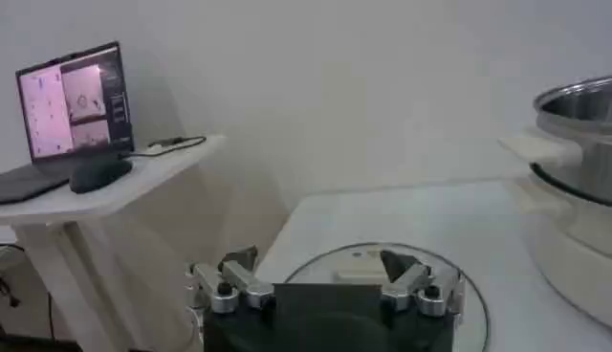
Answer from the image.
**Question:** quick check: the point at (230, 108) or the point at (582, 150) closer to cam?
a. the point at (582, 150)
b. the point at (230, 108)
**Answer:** a

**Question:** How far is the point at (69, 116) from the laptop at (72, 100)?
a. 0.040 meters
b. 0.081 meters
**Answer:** a

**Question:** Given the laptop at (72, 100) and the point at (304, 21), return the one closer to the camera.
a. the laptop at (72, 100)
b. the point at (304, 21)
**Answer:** b

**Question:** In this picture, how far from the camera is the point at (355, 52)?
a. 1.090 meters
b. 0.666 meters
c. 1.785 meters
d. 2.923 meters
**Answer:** b

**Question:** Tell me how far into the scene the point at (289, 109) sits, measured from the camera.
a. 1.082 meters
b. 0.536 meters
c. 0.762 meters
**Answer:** c

